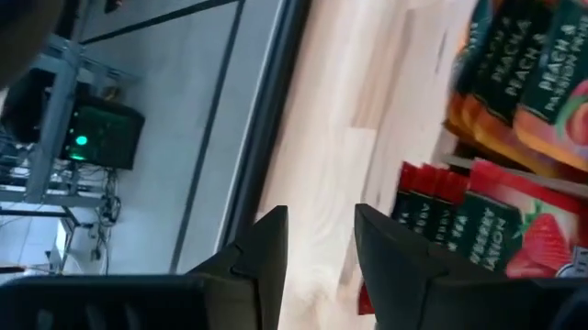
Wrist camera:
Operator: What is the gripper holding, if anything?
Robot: Nothing visible between its fingers
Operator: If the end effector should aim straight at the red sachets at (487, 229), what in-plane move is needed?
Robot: right: 6.0 cm, then down: 0.3 cm
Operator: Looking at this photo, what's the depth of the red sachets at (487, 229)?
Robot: approximately 10.8 cm
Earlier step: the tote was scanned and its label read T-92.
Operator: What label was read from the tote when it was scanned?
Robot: T-92
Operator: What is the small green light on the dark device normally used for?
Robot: A light like that usually shows that a device is powered on or working.
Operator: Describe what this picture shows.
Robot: A black two-fingered gripper is over a light wooden surface beside packets with fruit pictures on them, with a metal frame and a dark device with a green light in the background.
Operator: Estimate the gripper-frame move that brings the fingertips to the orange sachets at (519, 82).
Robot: right: 7.0 cm, then up: 4.8 cm, then forward: 1.3 cm
